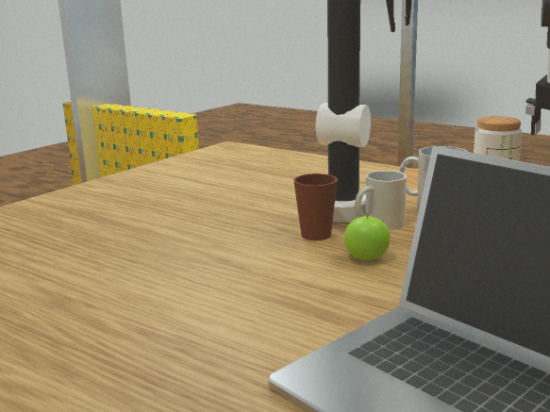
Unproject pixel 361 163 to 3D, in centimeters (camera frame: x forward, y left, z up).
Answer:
(148.3, -19.9, 9.7)

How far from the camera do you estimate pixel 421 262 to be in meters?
0.769

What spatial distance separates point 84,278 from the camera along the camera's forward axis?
93.2 cm

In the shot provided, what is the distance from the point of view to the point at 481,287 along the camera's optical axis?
2.326ft

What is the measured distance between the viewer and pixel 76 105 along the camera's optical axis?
2365 mm

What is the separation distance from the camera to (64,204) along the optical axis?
1264 millimetres

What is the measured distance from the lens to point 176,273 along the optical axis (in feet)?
3.068

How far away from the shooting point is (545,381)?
2.045ft

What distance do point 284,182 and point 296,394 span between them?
766 mm

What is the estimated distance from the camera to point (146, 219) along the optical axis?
1.165m

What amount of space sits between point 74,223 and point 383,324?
633 mm

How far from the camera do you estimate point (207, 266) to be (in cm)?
95.7

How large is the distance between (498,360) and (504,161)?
213mm

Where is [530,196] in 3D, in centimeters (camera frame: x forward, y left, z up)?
(67.2, -27.0, 1.0)

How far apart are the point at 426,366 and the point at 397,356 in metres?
0.033

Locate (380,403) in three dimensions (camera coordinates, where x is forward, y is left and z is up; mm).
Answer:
(604, -99, -185)

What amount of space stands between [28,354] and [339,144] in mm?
575
